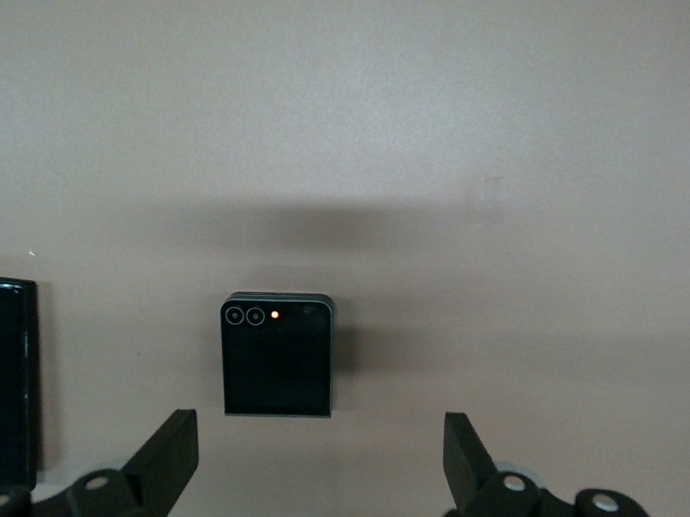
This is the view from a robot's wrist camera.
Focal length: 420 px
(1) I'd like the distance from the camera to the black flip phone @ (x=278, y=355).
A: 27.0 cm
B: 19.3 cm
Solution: A: 27.0 cm
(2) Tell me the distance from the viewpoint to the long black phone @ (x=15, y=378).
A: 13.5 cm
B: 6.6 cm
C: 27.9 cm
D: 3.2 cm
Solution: C: 27.9 cm
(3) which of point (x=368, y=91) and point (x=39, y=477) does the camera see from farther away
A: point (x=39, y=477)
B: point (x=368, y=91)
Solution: A: point (x=39, y=477)
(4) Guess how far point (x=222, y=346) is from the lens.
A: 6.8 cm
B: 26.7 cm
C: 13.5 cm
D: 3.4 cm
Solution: B: 26.7 cm
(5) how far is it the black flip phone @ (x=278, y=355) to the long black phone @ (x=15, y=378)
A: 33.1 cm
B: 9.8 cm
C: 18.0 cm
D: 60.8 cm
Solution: C: 18.0 cm
